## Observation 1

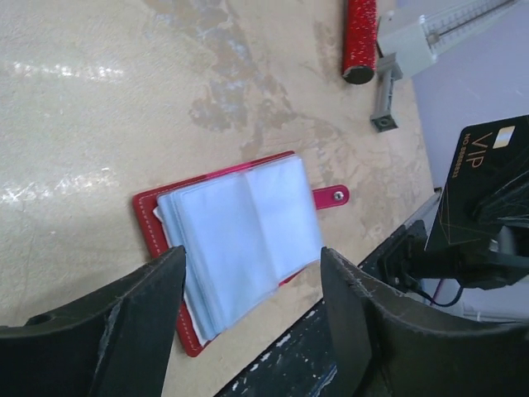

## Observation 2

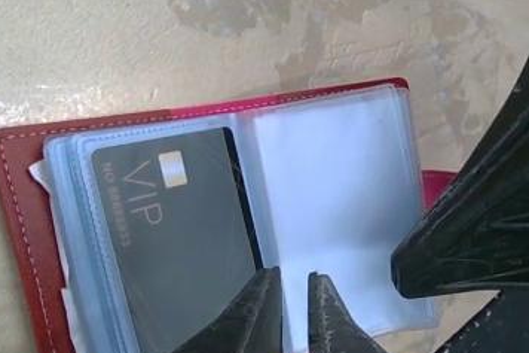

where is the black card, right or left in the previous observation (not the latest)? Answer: right
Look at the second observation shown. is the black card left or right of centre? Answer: left
